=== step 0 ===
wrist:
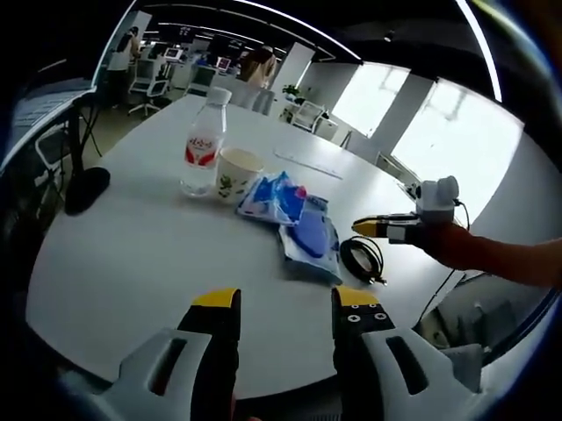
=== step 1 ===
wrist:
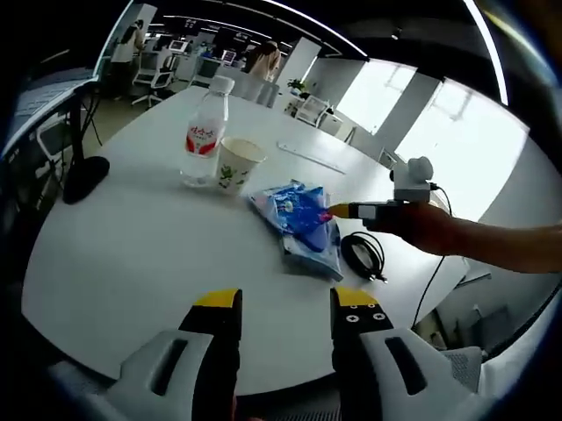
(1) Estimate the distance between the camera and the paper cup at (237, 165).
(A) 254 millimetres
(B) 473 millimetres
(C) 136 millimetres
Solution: A
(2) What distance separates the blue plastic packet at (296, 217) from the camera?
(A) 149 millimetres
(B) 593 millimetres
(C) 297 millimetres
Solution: C
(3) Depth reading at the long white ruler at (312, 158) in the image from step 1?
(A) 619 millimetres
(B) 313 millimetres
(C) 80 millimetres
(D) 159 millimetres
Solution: A
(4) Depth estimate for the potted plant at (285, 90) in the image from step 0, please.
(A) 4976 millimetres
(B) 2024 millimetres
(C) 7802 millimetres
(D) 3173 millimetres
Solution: D
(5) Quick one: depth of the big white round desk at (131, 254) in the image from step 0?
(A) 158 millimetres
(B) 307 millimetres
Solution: A
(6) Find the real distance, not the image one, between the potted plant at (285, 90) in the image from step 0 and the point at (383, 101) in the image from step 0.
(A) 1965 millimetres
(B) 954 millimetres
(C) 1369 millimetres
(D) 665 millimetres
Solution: A
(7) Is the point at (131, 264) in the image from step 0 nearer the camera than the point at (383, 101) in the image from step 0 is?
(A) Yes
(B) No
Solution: A
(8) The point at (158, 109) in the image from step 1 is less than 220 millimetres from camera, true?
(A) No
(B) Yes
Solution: A
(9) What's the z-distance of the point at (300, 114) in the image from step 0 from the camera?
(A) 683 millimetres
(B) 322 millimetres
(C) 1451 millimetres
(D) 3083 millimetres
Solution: D
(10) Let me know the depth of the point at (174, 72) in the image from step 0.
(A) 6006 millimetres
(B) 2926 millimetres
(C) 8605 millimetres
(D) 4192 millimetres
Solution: B
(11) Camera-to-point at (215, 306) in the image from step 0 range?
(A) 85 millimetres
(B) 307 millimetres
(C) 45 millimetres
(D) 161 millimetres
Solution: A
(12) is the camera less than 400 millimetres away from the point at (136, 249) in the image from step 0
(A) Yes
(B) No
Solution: A
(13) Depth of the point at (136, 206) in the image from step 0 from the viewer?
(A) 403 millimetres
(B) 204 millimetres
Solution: B
